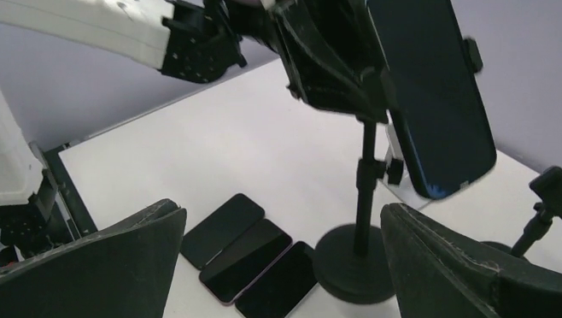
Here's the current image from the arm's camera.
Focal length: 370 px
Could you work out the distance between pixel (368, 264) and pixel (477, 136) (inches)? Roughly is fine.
9 in
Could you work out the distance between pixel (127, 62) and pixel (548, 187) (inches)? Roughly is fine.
31 in
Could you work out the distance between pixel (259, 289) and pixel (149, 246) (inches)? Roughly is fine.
18 in
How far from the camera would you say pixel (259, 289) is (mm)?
536 mm
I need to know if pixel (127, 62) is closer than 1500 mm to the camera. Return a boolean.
True
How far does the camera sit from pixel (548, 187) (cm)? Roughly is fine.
38 cm
